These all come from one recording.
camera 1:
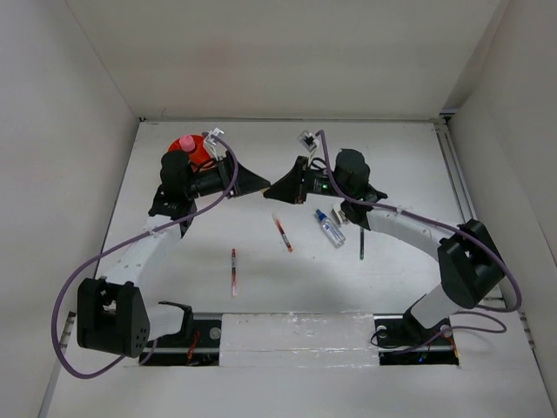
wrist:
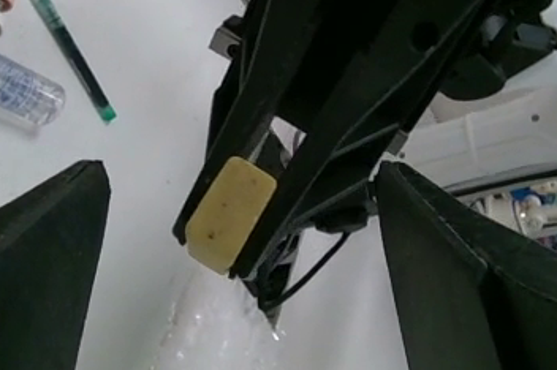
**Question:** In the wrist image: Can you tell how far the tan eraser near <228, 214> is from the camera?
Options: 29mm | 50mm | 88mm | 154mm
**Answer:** 154mm

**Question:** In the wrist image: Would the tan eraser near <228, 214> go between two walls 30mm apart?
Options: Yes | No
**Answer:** Yes

